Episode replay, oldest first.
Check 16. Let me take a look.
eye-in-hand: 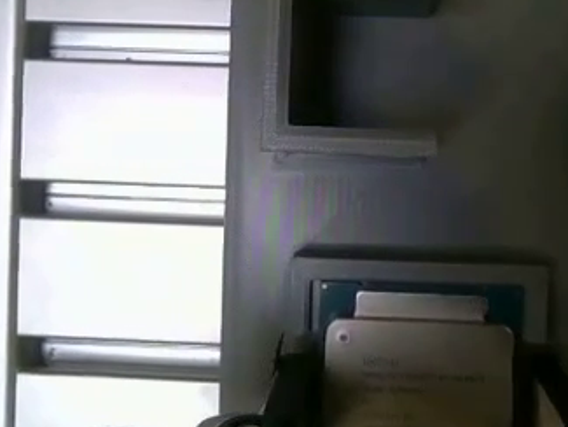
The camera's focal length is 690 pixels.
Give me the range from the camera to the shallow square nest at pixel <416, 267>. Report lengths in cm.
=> 15.5 centimeters.
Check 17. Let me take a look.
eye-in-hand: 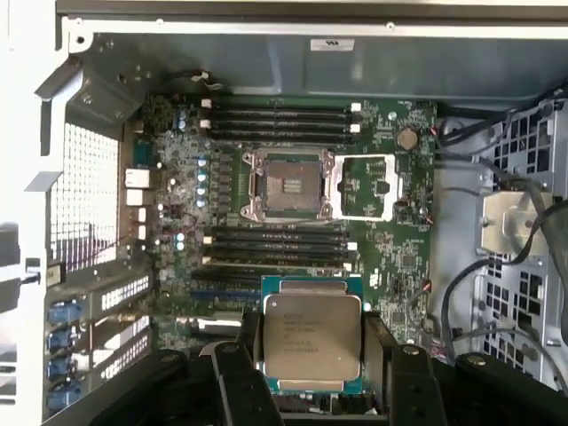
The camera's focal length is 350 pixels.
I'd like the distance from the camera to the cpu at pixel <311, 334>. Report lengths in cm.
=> 15.6 centimeters.
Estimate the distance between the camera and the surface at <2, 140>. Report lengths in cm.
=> 39.3 centimeters.
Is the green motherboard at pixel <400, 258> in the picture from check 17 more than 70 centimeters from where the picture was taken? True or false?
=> False.
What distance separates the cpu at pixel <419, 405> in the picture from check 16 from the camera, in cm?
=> 15.5 centimeters.
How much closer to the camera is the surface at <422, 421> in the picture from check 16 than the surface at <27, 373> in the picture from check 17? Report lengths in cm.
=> 6.7 centimeters.
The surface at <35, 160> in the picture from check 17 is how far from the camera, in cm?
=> 22.9 centimeters.
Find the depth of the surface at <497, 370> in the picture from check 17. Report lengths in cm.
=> 10.2 centimeters.
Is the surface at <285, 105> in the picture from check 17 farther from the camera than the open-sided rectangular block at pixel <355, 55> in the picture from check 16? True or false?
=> True.
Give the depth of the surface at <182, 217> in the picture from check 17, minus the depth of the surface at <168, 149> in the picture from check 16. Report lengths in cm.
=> 18.6 centimeters.
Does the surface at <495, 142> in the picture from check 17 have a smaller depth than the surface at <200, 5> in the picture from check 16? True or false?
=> False.
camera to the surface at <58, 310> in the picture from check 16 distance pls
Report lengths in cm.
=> 18.4 centimeters.
